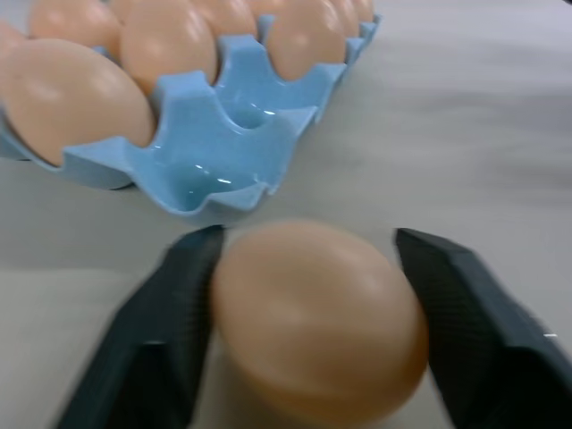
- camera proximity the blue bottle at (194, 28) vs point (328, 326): Not found.
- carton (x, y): (222, 151)
